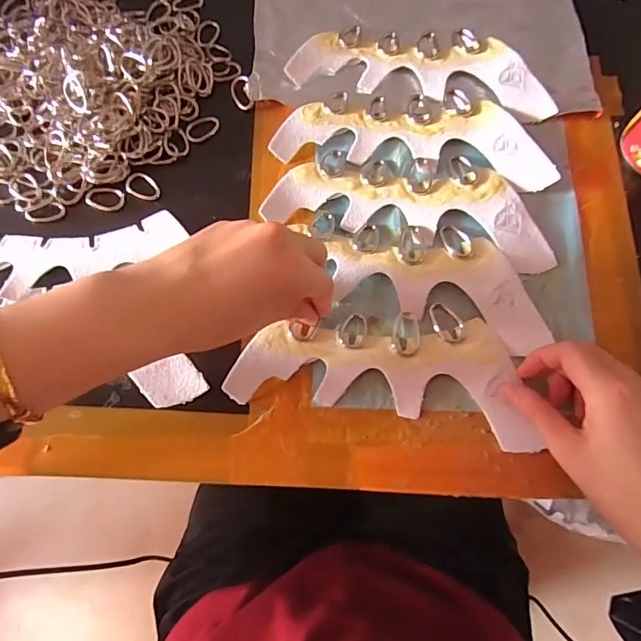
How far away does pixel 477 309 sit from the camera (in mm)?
336

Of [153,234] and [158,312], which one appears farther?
[153,234]

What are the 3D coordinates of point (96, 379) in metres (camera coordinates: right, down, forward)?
(-0.109, 0.029, 0.225)

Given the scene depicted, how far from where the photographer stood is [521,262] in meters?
0.35

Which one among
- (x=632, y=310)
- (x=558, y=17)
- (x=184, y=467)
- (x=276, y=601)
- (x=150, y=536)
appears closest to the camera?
(x=184, y=467)

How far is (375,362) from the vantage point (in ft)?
1.05

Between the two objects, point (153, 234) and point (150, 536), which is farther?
point (150, 536)

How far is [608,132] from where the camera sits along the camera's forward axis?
1.276 ft

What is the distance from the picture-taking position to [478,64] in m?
0.40

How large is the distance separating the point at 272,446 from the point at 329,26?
0.37 metres

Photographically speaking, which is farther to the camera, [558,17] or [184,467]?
[558,17]

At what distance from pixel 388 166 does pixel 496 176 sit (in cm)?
8.5

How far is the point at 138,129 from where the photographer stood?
36.1 cm

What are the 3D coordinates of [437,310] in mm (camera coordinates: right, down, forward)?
(86, -7, 336)

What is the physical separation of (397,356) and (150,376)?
0.17 meters

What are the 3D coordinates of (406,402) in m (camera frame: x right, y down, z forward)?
(0.059, 0.056, 0.315)

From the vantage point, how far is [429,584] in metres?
0.42

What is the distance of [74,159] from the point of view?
14.01 inches

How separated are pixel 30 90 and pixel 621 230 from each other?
0.48m

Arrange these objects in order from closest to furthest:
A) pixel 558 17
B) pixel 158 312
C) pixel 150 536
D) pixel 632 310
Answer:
1. pixel 158 312
2. pixel 632 310
3. pixel 558 17
4. pixel 150 536

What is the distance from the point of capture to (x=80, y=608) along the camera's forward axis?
0.91 m

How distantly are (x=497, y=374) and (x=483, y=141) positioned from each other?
19.1 cm

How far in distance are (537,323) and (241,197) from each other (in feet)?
0.80
